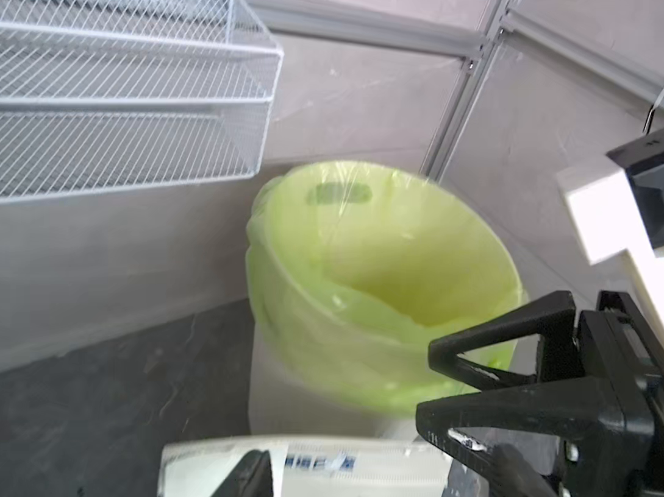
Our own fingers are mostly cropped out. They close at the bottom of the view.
Find: distance between gripper tips and the green bag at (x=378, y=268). Answer in a sentence.
It's 44.9cm.
